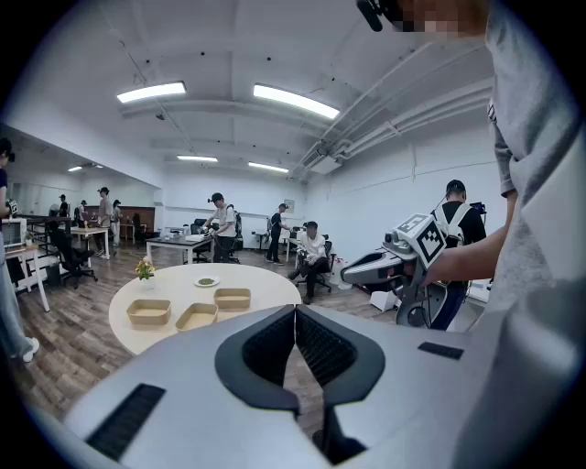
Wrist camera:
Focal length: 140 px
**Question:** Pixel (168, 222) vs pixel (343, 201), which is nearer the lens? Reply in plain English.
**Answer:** Looks like pixel (343, 201).

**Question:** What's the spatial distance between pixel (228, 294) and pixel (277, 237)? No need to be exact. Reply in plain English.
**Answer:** I get 11 ft.

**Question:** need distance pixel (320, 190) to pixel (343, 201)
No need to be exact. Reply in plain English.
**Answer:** ~5 ft

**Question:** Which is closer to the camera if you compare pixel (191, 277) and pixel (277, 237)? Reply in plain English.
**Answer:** Pixel (191, 277) is nearer.

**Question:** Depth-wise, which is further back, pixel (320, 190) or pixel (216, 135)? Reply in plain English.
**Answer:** I'd go with pixel (320, 190).

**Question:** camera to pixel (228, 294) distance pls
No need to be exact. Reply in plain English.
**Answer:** Somewhere near 2 ft.

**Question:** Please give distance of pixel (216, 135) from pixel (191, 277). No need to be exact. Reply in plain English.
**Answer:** They're about 14 ft apart.

